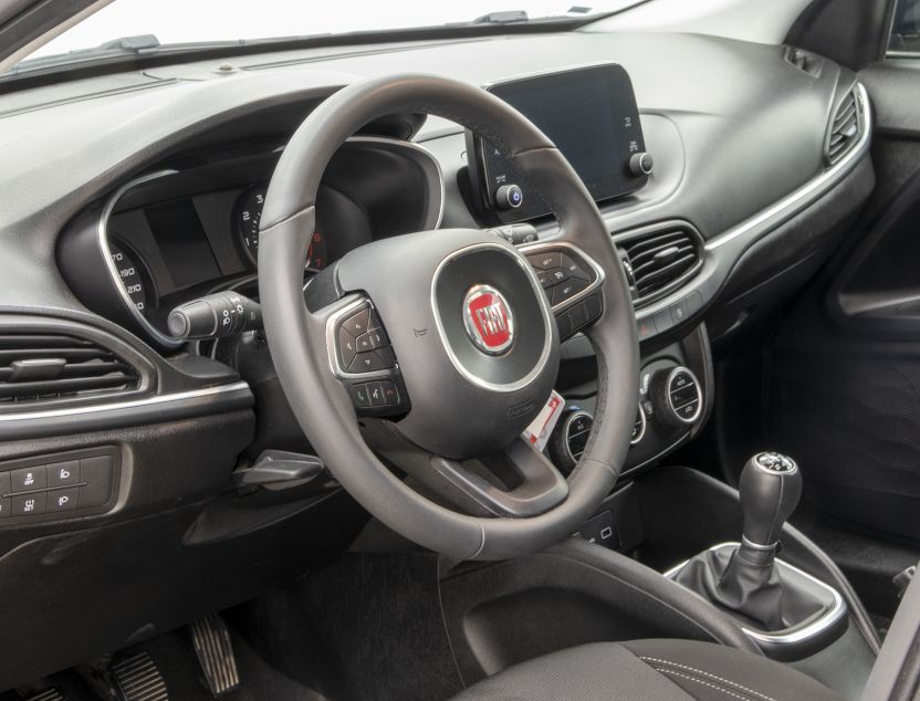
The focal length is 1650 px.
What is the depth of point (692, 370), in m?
1.799
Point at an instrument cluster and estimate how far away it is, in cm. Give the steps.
Location: (223, 227)
Edge pixels: (64, 273), (439, 174)
Span in the image = √((439 - 64)² + (273 - 174)²) = 388 px
Real span ≈ 32.8 cm
Depth = focal length × real span / span in the image = 1650 × 32.8 / 388 = 139.5 cm
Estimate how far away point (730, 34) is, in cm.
209.6
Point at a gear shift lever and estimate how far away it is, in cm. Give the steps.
Location: (755, 545)
Edge pixels: (733, 609), (780, 454)
Span in the image = √((780 - 733)² + (609 - 454)²) = 162 px
Real span ≈ 15.4 cm
Depth = focal length × real span / span in the image = 1650 × 15.4 / 162 = 156.9 cm
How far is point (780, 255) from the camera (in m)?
1.856
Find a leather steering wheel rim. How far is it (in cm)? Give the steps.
Location: (312, 346)
Edge pixels: (352, 84), (524, 552)
Span in the image = √((524 - 352)² + (552 - 84)²) = 499 px
Real span ≈ 36.3 cm
Depth = focal length × real span / span in the image = 1650 × 36.3 / 499 = 120.0 cm
